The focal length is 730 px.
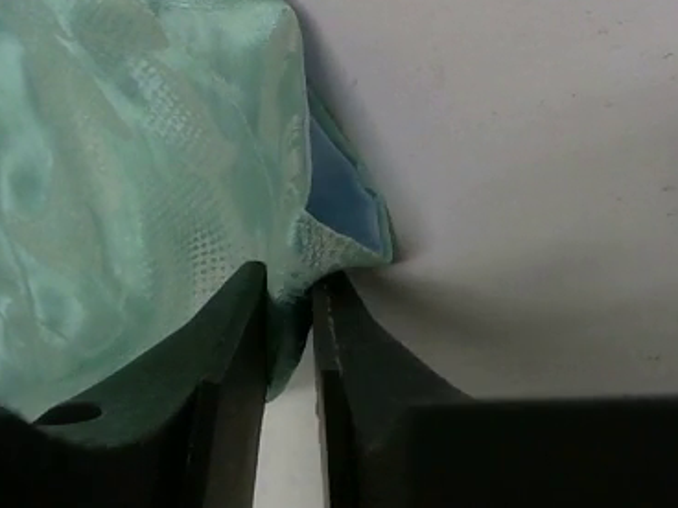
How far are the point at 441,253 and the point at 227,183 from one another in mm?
53

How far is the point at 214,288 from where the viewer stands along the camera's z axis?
0.555ft

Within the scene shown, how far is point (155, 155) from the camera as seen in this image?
16.6 centimetres

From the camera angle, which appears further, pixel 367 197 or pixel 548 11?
pixel 367 197

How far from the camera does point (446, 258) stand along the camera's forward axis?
128mm

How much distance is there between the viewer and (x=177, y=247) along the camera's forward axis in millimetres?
172

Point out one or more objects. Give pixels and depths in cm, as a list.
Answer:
- placemat (0, 105): 19.6 cm

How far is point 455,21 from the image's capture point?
0.370 feet

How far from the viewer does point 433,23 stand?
0.379ft

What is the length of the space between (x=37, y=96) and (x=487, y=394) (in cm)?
13.5

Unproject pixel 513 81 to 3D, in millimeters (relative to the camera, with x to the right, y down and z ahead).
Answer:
(27, -26, 110)

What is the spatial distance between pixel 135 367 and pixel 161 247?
8.5cm

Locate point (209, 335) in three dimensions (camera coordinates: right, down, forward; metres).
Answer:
(-0.018, 0.011, 0.103)

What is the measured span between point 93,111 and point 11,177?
0.05m

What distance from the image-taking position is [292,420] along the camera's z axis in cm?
17.1

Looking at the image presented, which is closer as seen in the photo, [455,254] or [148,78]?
[455,254]

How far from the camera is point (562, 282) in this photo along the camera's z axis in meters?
0.12
